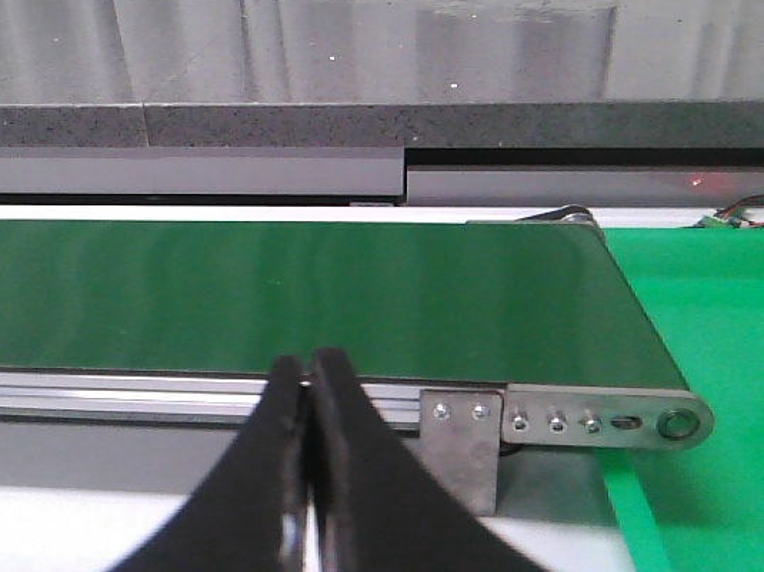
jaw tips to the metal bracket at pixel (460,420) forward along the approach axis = 14.3 cm
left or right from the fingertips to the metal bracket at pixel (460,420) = right
